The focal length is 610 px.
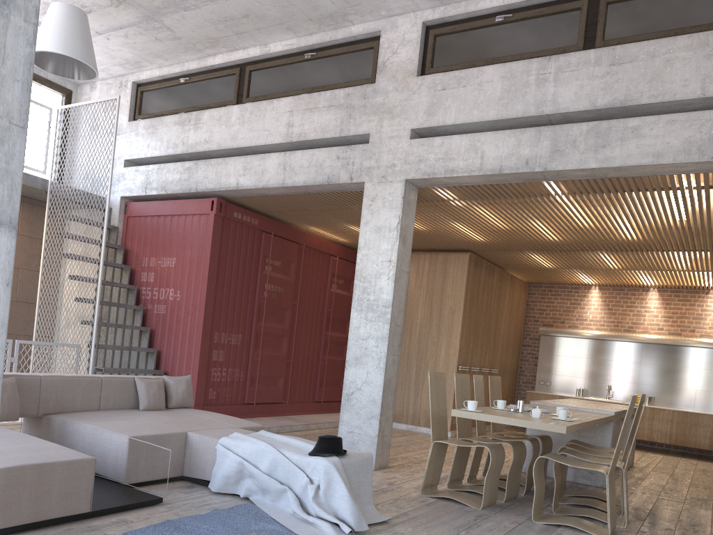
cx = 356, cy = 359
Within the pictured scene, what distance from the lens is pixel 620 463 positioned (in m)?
5.60

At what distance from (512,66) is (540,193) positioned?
4.51ft

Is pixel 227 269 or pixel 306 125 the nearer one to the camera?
pixel 306 125

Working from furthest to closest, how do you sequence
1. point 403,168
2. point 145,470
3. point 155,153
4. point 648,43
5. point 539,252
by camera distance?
point 539,252, point 155,153, point 403,168, point 648,43, point 145,470

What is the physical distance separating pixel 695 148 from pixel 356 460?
13.1 ft

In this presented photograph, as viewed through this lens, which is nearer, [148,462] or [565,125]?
[148,462]

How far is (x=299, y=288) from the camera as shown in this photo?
1021cm

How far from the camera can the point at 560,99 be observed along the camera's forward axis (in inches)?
233

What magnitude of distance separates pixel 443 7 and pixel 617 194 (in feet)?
9.10

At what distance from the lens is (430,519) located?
500 centimetres

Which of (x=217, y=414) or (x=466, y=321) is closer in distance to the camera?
(x=217, y=414)

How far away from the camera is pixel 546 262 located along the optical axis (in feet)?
35.9

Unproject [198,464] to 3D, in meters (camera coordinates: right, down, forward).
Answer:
(-1.36, 0.91, 5.28)

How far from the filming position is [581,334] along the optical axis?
1268cm

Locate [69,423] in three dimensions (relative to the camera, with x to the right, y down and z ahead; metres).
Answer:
(-2.46, 0.55, 5.24)

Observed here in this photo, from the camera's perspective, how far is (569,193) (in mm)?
6632

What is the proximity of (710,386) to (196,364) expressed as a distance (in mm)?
9524

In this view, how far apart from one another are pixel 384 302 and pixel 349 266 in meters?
4.72

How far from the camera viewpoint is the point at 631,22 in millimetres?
5728

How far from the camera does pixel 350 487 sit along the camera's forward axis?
4767 millimetres

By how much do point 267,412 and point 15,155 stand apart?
7.82m

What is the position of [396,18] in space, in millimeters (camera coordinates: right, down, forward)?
(453, -3860, 6912)

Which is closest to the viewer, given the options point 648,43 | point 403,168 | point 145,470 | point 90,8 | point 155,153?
point 145,470
